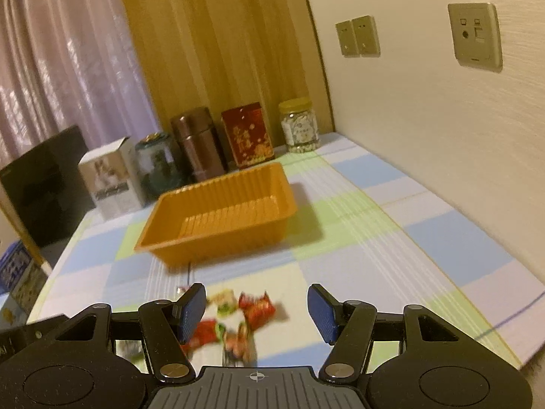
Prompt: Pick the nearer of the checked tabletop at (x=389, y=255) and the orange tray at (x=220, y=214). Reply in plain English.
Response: Looks like the checked tabletop.

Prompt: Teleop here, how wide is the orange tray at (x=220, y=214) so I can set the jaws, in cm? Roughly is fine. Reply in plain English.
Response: Looks like 27 cm.

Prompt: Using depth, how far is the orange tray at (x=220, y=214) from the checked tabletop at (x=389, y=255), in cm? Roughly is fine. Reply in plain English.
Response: Estimated: 35 cm.

